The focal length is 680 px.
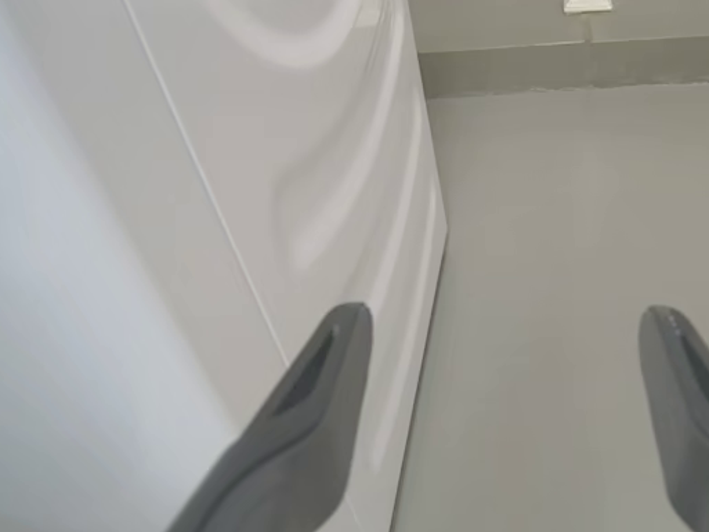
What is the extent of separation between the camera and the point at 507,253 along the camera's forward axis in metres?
0.740

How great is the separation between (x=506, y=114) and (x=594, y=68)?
148 mm

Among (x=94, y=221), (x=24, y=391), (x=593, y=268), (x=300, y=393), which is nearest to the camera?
(x=300, y=393)

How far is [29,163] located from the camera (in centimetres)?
21.7

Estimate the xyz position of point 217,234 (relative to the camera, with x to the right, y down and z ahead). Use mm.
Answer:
(-53, -13, 288)

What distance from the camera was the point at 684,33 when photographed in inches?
35.22

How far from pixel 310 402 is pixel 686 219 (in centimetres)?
72.7

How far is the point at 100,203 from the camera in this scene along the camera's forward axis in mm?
227

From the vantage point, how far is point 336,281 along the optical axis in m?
0.415

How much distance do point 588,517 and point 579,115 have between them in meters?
0.628

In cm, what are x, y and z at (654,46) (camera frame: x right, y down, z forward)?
(42.6, -31.7, 91.3)

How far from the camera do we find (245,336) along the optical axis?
308mm

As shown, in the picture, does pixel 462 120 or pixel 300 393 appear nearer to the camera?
pixel 300 393

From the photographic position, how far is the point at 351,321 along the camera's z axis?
106 millimetres

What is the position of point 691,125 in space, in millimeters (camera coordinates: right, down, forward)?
(450, -191, 848)

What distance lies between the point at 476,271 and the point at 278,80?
1.418 feet

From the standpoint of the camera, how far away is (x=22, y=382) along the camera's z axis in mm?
298

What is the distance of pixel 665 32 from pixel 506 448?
69.0cm

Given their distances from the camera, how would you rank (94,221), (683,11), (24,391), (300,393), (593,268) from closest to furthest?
1. (300,393)
2. (94,221)
3. (24,391)
4. (593,268)
5. (683,11)

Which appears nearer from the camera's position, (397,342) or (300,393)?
(300,393)

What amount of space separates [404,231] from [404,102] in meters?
0.115

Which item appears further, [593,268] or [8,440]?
[593,268]

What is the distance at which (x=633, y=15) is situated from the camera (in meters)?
0.981
